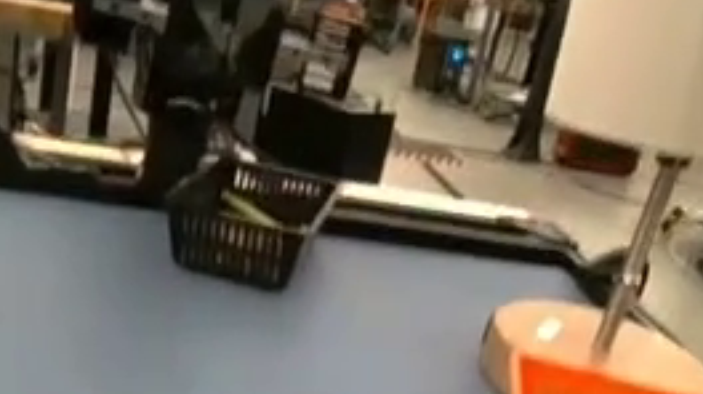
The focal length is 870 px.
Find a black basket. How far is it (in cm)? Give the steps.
Pixel: (254, 227)
Endpoints: (171, 190), (308, 242)
Apparent size = √((308 - 171)² + (242 - 190)²) = 147 px
Physical size ≈ 10.9 cm
Distance = focal length · physical size / apparent size = 870 · 10.9 / 147 = 64.5 cm
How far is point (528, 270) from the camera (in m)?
0.767
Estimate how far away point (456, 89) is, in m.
4.765
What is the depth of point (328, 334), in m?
0.562
